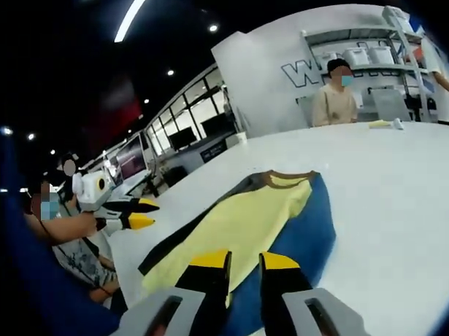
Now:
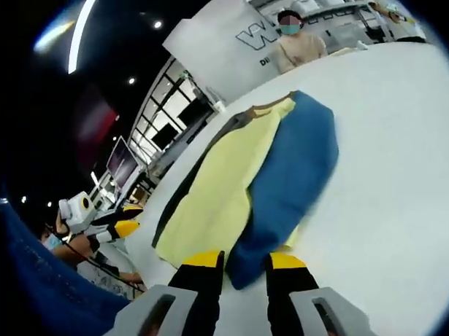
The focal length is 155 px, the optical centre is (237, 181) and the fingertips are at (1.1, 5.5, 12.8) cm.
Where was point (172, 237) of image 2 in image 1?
[163, 275]
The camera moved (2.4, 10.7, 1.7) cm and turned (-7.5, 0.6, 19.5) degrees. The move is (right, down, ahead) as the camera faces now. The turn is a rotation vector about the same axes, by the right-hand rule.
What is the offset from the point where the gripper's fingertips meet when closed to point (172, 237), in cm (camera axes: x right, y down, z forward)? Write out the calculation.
Same point in image 1: (163, 275)
Lens distortion: too large to triangulate
Depth: about 24.1 cm
Right of the camera: about -11.4 cm
Down from the camera: about 9.7 cm
From the fingertips = (right, down, depth) - fingertips = (-11.4, 9.7, 24.1) - (1.1, 5.5, 12.8) = (-12.5, 4.2, 11.3) cm
Between the fingers? no
